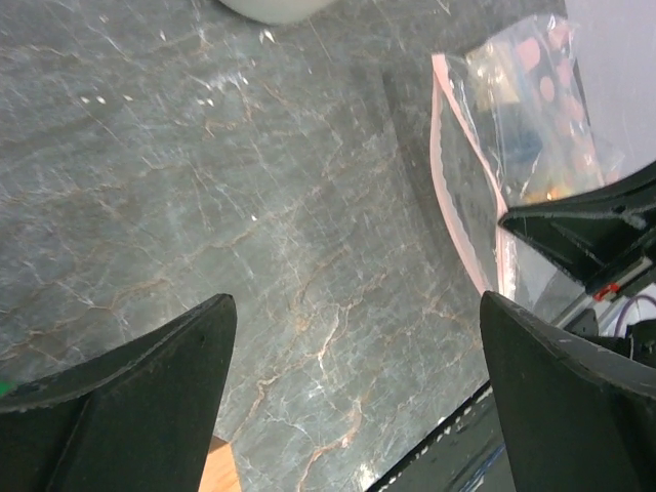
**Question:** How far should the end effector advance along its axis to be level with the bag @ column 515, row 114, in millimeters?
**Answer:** 334 millimeters

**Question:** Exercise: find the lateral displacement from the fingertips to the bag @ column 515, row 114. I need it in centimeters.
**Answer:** 17.0 centimeters to the right

